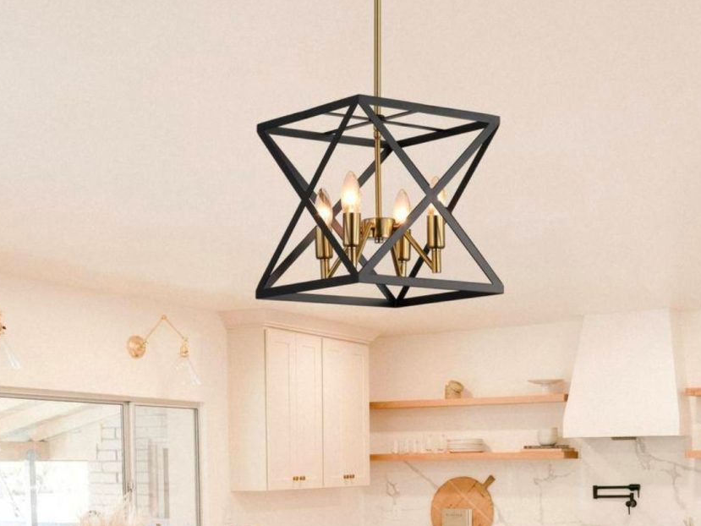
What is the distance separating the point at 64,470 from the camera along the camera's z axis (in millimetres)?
5808

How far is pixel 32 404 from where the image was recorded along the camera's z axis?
569 centimetres

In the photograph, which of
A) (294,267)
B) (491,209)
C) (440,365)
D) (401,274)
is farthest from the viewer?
(440,365)

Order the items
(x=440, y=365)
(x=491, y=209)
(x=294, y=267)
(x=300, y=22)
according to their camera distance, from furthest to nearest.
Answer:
(x=440, y=365)
(x=294, y=267)
(x=491, y=209)
(x=300, y=22)

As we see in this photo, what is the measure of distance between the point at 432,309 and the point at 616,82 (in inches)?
171

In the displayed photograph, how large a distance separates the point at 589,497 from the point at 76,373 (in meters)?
3.72

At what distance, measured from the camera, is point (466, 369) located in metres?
8.15

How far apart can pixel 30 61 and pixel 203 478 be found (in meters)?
4.56

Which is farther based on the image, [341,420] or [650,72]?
[341,420]

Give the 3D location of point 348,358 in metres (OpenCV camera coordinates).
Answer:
(-0.01, 0.71, 7.93)

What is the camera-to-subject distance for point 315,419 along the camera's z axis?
293 inches

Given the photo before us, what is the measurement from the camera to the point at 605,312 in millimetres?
7273

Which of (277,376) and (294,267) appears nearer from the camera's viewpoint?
(294,267)

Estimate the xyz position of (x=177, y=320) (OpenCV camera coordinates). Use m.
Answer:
(-1.08, 0.36, 6.71)

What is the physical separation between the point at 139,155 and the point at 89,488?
3.04 m

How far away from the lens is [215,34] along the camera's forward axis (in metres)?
2.52

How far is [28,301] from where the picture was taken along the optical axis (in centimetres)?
560

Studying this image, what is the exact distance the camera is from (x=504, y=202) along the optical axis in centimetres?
420

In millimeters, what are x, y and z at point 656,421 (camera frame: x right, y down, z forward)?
(1990, 1031, 6926)

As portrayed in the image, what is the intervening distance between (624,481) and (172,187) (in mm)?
4640

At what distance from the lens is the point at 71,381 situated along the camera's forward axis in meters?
5.80

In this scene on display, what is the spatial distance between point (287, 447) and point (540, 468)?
1.92m

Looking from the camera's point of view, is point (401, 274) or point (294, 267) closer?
point (401, 274)
